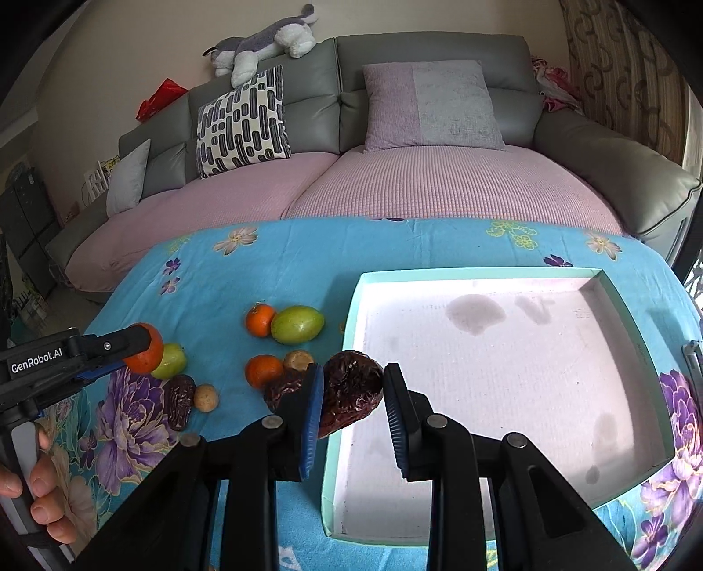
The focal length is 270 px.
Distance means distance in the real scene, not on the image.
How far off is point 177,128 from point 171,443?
145.6cm

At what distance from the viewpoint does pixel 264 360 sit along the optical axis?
0.216 metres

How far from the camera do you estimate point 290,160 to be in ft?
2.481

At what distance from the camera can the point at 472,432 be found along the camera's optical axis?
0.539 feet

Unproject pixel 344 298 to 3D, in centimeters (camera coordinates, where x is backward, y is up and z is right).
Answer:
(-28.6, 0.3, -0.6)

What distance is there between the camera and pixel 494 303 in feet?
0.792

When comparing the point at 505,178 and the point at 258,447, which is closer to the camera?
the point at 258,447

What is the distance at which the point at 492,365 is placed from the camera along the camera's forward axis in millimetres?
198

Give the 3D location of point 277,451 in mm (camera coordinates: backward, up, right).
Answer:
(-70, -45, -22)

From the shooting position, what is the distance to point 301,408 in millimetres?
85

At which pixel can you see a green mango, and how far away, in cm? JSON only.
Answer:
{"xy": [298, 324], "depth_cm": 24.1}

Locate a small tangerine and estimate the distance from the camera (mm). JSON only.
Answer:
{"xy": [259, 320], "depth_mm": 254}

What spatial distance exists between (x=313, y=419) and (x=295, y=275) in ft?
0.844

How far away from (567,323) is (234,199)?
688mm

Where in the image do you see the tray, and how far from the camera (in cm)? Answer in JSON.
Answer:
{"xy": [339, 439], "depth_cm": 16.0}

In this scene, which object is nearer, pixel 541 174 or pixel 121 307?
pixel 121 307

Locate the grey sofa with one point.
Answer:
(437, 54)

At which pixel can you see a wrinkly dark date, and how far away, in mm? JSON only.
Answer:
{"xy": [350, 392], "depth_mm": 117}

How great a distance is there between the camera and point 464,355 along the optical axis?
210 mm

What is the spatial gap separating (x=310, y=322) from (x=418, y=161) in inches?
18.92

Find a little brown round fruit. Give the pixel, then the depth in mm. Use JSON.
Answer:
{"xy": [298, 359], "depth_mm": 221}

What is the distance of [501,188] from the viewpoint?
0.406 m

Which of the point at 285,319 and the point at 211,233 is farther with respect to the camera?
the point at 211,233
